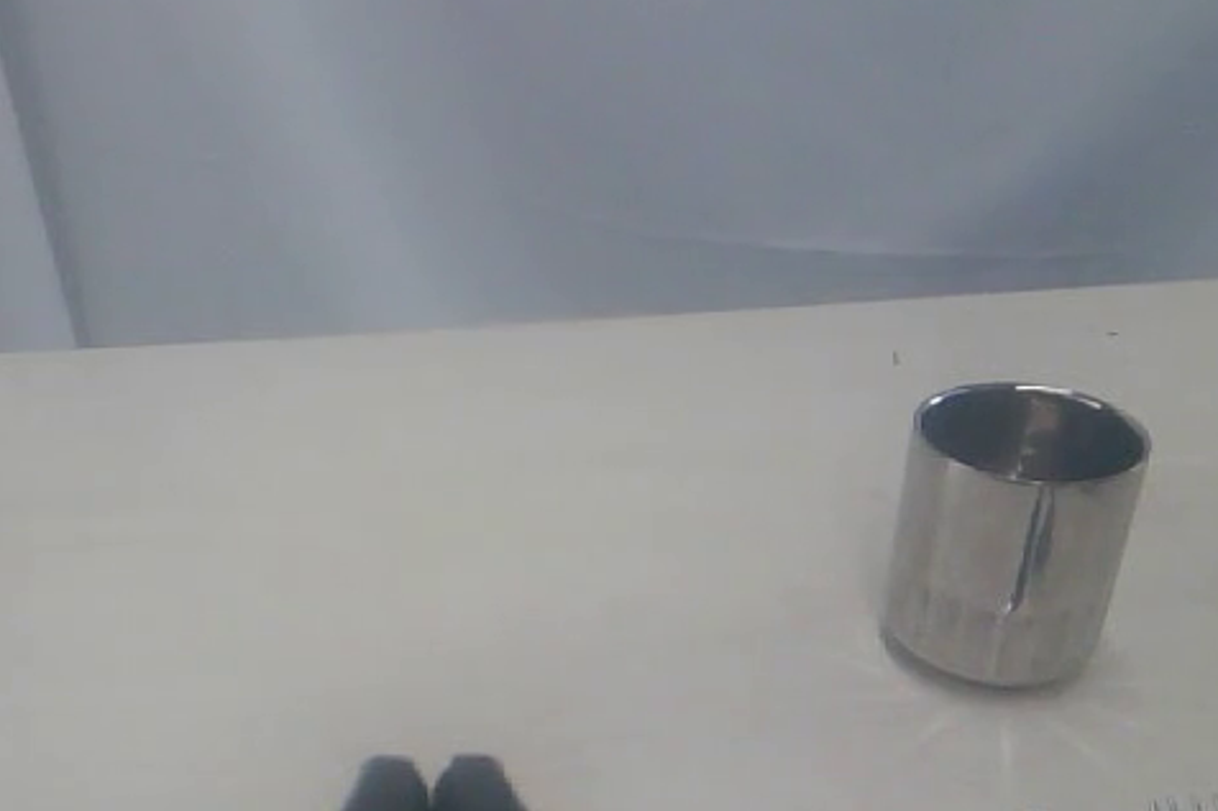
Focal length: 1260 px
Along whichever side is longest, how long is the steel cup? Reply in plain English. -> It's about 101 mm long.
